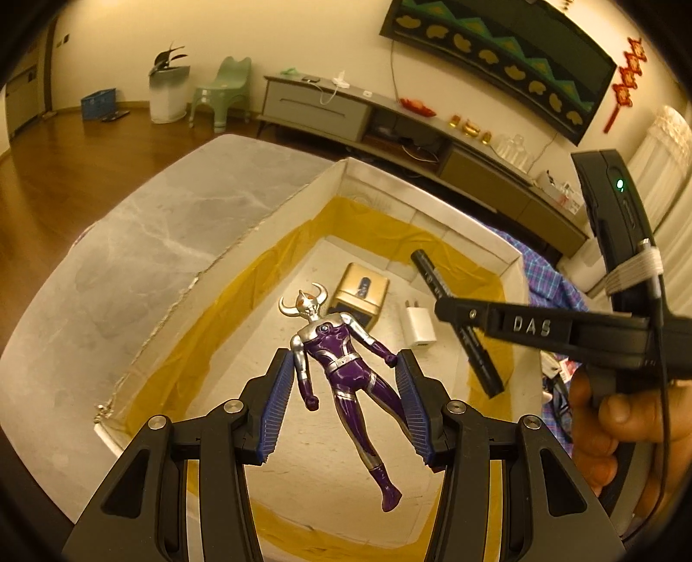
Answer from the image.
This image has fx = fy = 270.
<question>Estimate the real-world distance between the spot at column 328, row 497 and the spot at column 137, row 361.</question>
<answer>17.5cm</answer>
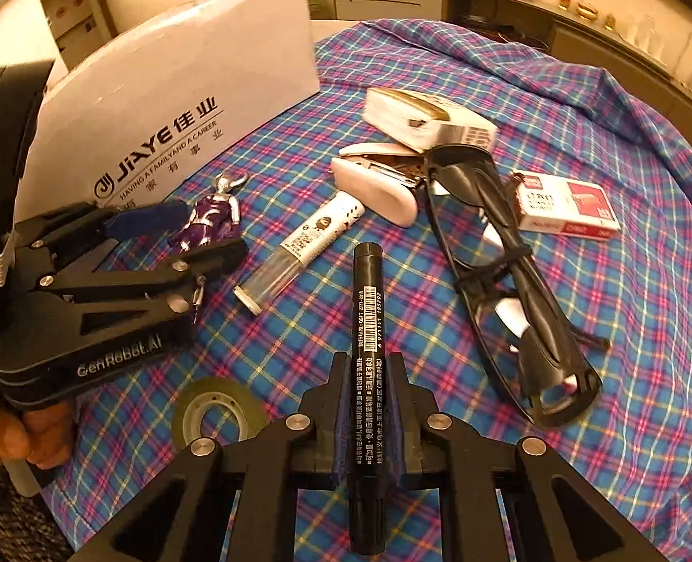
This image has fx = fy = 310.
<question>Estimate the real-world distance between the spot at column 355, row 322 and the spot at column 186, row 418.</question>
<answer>8.9cm</answer>
